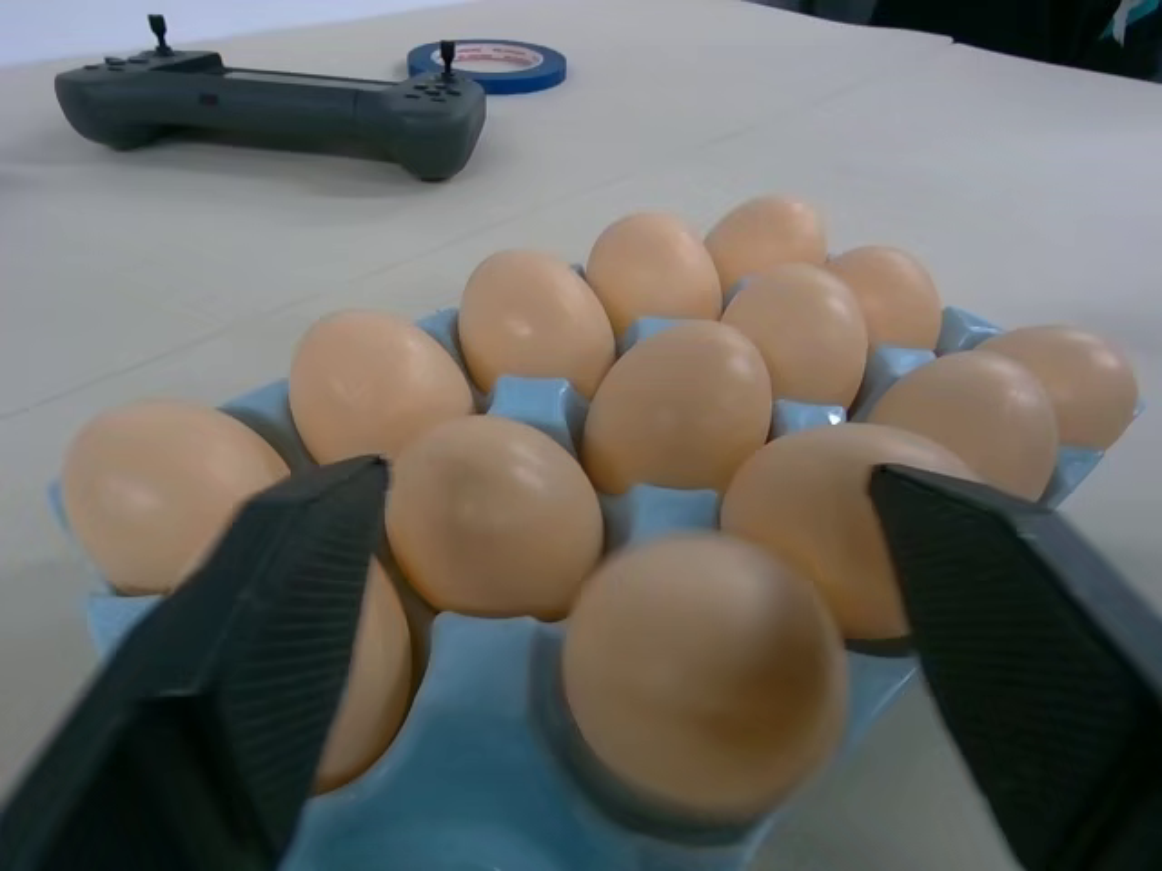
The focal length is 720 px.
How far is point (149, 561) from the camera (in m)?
0.126
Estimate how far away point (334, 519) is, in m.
0.081
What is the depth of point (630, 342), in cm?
18.1
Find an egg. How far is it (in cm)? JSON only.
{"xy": [703, 666], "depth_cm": 9.2}
